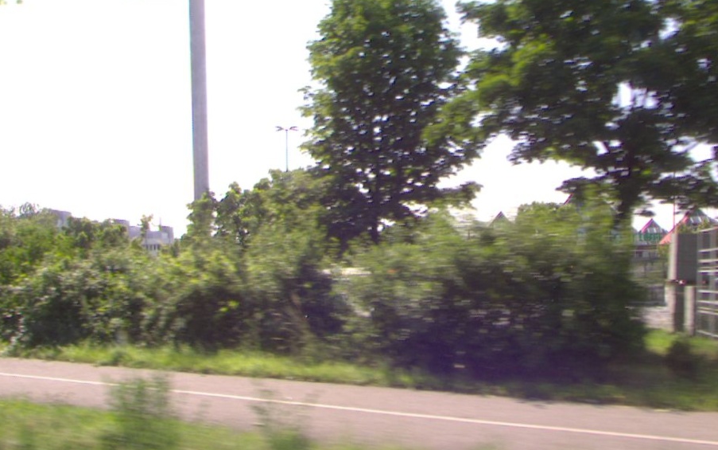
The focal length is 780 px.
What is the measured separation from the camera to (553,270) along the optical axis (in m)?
11.0

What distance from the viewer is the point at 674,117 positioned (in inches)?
569

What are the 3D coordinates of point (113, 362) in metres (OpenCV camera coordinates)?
(-4.51, 2.43, 14.23)

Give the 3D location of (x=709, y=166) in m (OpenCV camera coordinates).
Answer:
(7.22, -1.14, 16.18)

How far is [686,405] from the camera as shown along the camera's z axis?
8732 millimetres

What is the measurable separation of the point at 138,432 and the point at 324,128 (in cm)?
1592

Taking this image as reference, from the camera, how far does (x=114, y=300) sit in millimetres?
16717

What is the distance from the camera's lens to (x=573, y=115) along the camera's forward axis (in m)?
15.9

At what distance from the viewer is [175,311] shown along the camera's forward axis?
14909 mm

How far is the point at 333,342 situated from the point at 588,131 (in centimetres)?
567

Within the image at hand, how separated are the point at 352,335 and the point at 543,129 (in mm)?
4859

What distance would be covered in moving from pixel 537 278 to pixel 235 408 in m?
4.55

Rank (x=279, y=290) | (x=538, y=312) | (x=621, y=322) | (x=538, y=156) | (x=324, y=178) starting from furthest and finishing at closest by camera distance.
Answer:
1. (x=324, y=178)
2. (x=538, y=156)
3. (x=279, y=290)
4. (x=538, y=312)
5. (x=621, y=322)

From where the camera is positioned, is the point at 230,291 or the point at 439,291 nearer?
the point at 439,291

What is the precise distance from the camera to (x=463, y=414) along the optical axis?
854cm

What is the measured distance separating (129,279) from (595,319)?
10126 millimetres

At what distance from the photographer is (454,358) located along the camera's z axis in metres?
11.8

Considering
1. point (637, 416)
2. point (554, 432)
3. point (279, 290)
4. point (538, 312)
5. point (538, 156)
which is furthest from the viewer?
point (538, 156)

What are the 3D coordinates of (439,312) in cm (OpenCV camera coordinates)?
(121, 126, 1161)

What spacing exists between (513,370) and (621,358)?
148cm

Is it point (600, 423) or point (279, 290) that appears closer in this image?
point (600, 423)

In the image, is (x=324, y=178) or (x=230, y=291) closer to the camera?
(x=230, y=291)

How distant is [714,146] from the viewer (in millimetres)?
12750
